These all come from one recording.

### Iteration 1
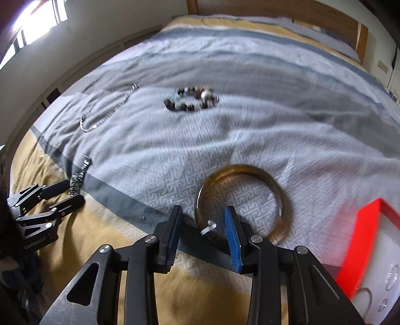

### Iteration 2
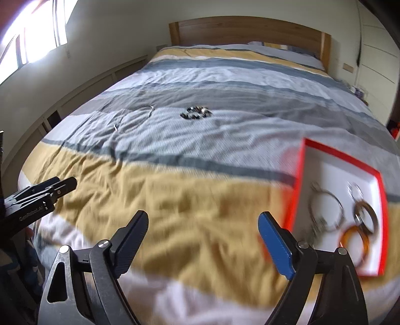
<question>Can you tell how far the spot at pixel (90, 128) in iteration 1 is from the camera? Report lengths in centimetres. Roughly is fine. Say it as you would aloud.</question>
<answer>Twenty-one centimetres</answer>
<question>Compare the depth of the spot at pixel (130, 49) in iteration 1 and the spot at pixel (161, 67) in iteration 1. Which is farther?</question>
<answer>The spot at pixel (130, 49) in iteration 1</answer>
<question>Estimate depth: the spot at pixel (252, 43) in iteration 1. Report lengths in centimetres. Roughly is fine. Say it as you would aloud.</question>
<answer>Thirty-nine centimetres</answer>
